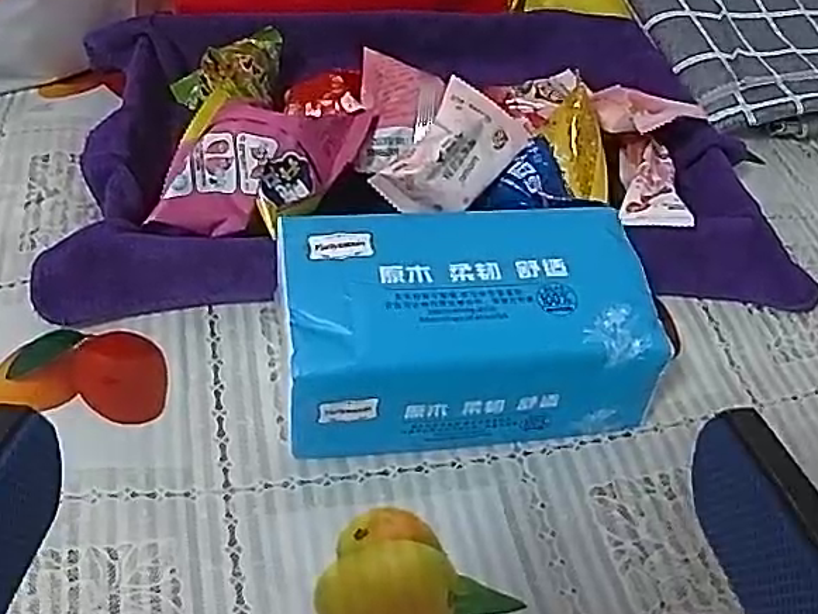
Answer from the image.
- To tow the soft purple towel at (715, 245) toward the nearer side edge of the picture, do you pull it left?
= no
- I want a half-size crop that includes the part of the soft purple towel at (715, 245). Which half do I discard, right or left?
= left
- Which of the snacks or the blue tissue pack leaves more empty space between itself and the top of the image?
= the blue tissue pack
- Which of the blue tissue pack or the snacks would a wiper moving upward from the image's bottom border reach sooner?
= the blue tissue pack
